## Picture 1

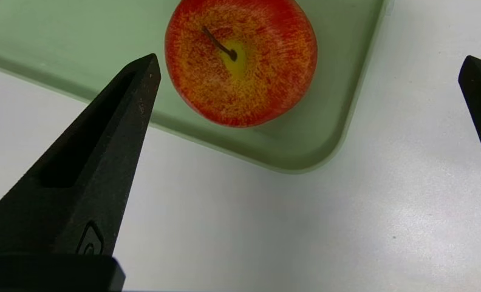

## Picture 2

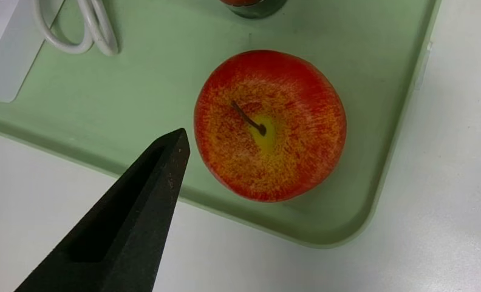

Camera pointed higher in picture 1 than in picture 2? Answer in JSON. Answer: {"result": "no"}
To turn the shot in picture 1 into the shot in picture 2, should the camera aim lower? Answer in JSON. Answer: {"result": "no"}
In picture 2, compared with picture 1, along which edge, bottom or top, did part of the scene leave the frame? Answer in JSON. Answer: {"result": "bottom"}
